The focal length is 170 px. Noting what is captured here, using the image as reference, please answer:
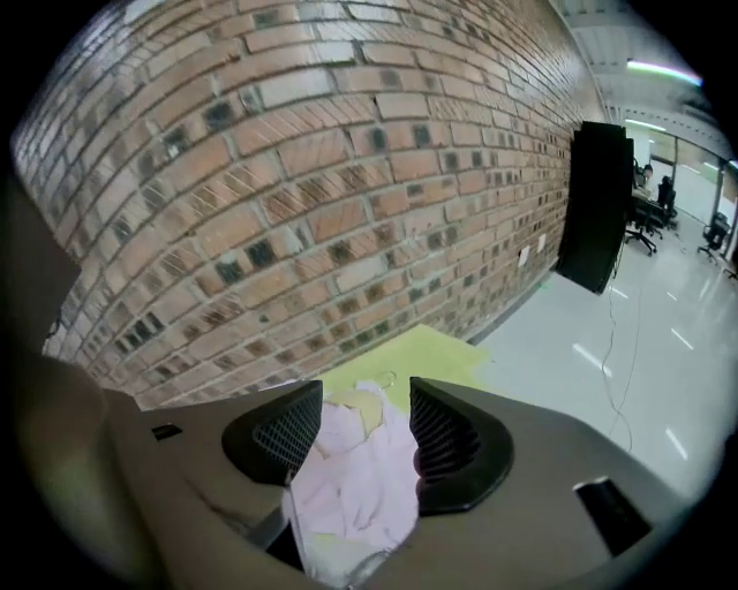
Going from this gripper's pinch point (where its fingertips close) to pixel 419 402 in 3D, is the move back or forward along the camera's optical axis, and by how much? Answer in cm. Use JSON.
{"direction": "back", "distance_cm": 2.0}

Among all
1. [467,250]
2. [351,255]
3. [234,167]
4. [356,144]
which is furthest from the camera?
[467,250]

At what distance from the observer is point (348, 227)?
0.334m

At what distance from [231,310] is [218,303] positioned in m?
0.030

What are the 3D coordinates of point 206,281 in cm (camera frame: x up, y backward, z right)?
(2.9, -26.6, -31.4)

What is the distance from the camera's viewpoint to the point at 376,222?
1.153 feet

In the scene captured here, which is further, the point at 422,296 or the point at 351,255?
the point at 422,296

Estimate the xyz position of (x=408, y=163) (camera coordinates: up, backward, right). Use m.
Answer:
(0.280, -0.307, 0.084)

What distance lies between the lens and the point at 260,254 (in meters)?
0.289

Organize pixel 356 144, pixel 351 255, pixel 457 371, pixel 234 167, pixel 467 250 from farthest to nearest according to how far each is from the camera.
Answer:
pixel 467 250 > pixel 457 371 > pixel 351 255 > pixel 356 144 > pixel 234 167

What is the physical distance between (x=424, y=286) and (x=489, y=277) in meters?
0.359

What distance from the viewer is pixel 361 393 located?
393mm

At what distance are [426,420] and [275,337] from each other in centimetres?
40.2

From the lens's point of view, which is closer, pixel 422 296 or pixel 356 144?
pixel 356 144

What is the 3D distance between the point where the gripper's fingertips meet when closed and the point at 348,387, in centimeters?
39.9

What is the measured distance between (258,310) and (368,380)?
0.319 m

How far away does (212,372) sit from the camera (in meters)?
0.353

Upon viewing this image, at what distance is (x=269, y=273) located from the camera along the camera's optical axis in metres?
0.314

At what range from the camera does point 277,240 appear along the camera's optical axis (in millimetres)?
292

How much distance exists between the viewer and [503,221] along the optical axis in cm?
50.9

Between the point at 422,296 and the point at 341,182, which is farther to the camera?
the point at 422,296

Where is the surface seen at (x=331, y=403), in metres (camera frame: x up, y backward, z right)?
(-0.263, -0.383, -0.091)

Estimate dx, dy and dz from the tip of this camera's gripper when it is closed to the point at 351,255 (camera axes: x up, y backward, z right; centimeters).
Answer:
(14.2, -26.0, -3.0)

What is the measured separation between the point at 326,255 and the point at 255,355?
0.313 metres

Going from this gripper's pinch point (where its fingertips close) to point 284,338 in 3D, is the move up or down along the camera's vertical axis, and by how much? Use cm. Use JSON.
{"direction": "down", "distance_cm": 5.0}

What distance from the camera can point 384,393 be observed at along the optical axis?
40.8 centimetres

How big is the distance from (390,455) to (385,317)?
1.122ft
